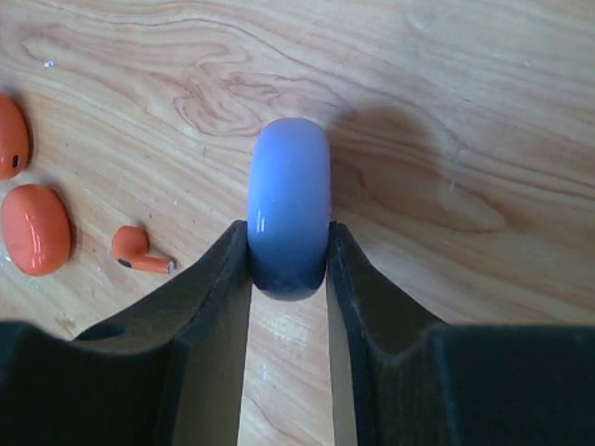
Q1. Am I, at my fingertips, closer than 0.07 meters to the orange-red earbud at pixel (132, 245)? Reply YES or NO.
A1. NO

